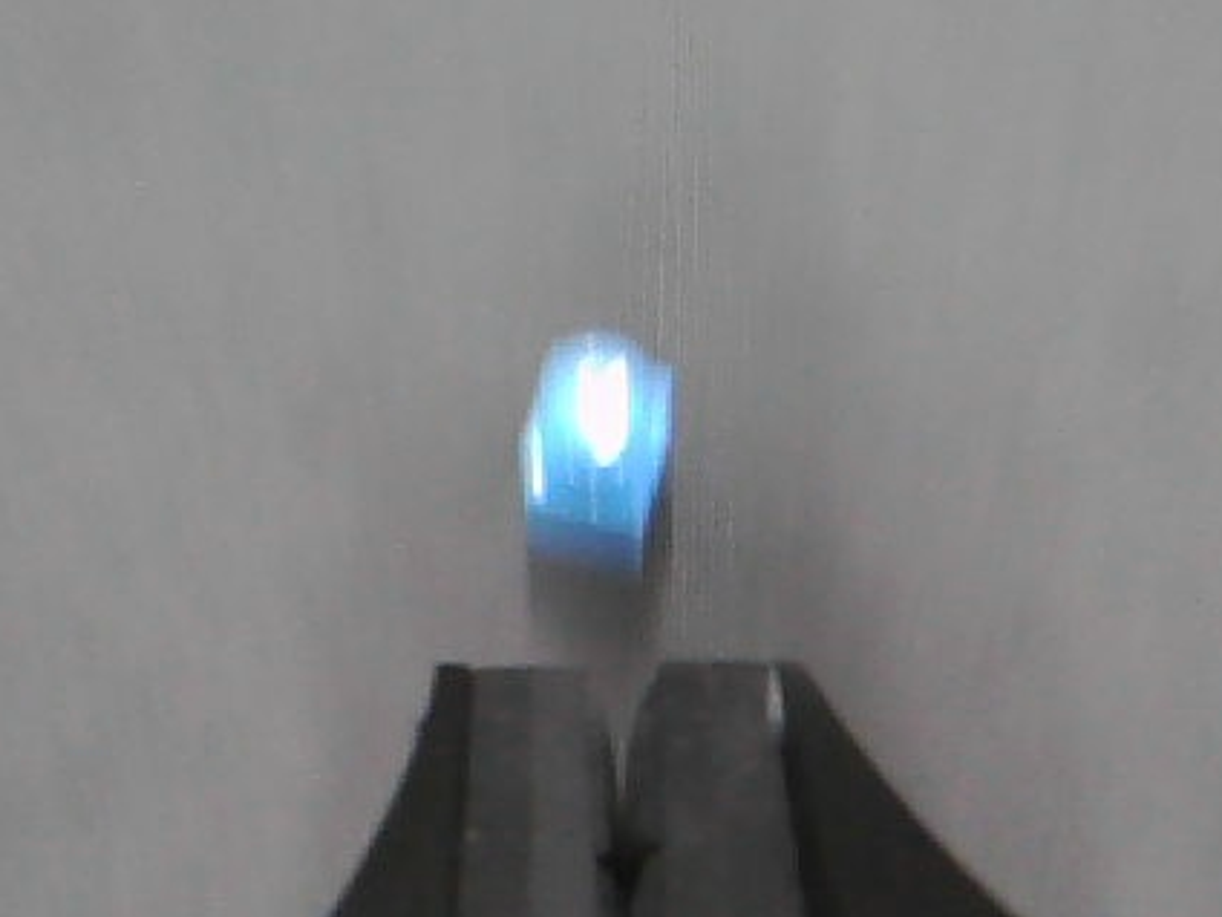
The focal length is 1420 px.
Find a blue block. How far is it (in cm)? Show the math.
Pixel: (598, 465)
Edge pixels: (521, 443), (667, 466)
Span in pixels = sqrt((667 - 521)^2 + (466 - 443)^2) = 148 px
True span ≈ 3.4 cm
Distance = focal length * true span / span in pixels = 1420 * 3.4 / 148 = 32.6 cm
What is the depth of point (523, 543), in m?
0.363
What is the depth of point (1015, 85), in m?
0.431
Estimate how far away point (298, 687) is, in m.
0.348
